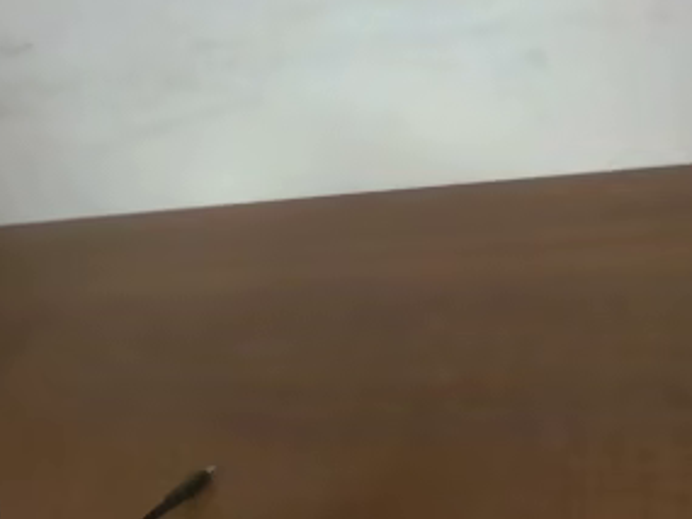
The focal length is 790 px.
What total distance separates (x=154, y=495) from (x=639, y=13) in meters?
0.448

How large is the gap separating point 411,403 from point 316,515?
85 mm

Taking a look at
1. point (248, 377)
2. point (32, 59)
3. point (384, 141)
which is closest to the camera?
point (248, 377)

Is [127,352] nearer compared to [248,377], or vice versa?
[248,377]

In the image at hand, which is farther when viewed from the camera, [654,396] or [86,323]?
[86,323]

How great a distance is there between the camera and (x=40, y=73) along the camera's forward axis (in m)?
0.723

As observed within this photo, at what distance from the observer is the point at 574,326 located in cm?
45.2

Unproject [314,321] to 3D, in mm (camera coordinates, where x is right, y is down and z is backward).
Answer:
(-20, 41, -525)

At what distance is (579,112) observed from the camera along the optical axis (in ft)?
1.955

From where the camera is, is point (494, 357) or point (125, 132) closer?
point (494, 357)

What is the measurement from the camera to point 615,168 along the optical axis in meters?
0.611

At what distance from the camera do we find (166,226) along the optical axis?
2.375 ft

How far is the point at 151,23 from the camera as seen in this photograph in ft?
2.176

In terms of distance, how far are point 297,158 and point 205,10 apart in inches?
5.63

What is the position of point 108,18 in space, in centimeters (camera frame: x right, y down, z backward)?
(-20.0, -20.4, -67.3)

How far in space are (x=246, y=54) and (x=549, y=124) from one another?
0.253 meters

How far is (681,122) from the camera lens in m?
0.577

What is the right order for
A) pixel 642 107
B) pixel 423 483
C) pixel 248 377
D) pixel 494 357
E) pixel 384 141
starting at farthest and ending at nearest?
pixel 384 141 > pixel 642 107 > pixel 248 377 > pixel 494 357 > pixel 423 483

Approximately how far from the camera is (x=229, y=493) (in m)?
0.401

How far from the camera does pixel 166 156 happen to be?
73.1 cm

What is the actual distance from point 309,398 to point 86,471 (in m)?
0.129

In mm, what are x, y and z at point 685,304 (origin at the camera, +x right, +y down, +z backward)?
(196, 26, -445)

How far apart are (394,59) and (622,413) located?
0.346 meters
